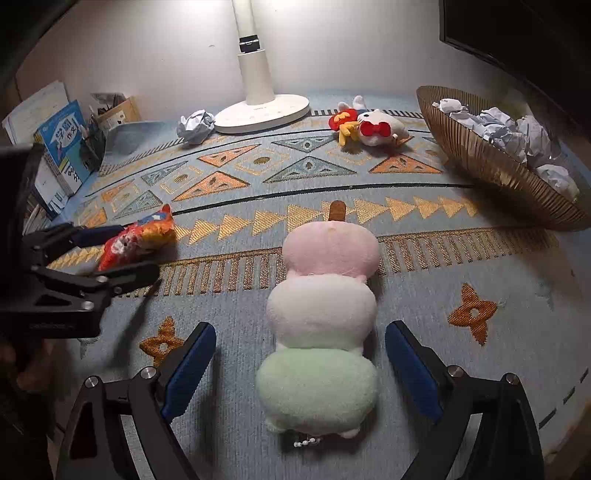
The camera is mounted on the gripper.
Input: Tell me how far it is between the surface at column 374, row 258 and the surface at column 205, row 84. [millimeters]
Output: 456
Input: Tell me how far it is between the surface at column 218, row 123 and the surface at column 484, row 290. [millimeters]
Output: 374
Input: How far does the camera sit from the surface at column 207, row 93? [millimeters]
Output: 334
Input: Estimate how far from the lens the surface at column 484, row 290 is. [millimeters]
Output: 116
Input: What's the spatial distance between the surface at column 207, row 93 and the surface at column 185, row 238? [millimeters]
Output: 364
